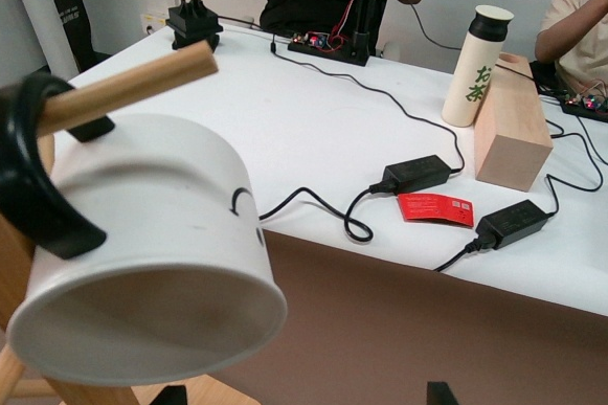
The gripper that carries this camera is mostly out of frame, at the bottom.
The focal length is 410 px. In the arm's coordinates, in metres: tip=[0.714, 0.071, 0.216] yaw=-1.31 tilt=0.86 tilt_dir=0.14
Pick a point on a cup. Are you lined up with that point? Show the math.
Cup: pixel (142, 267)
Going straight down, the gripper lands: below the image
Offset right in the image ≈ -0.056 m
Offset up in the image ≈ 0.010 m
Image right, in the arm's axes = (cos(yaw), sin(yaw)) = (cos(-1.31), sin(-1.31)) = (0.258, -0.966)
Image up, in the arm's axes = (-sin(yaw), cos(yaw)) = (0.966, 0.258)
Move = offset right × image right + offset up × image up = -0.056 × (0.258, -0.966) + 0.010 × (0.966, 0.258) = (-0.005, 0.057) m
New position = tip + move = (0.714, 0.071) + (-0.005, 0.057) = (0.709, 0.128) m
Length of the move = √((-0.005)² + 0.057²) = 0.057 m
Lined up (within 0.02 m)? 0.057 ≥ 0.02, so no
